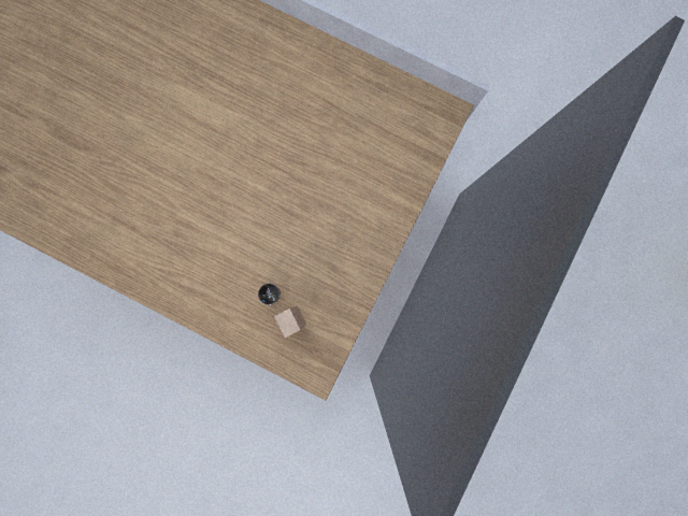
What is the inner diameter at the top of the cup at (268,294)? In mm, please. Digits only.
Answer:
60
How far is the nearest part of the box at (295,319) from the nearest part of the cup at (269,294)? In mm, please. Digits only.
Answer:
36
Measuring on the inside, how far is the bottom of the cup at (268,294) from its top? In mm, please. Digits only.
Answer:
72
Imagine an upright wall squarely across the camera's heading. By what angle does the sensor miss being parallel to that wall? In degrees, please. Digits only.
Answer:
86
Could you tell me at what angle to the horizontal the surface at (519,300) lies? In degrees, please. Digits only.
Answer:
90
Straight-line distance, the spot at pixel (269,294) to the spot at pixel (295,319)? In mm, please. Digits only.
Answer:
211
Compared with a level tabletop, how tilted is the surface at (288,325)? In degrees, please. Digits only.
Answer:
0
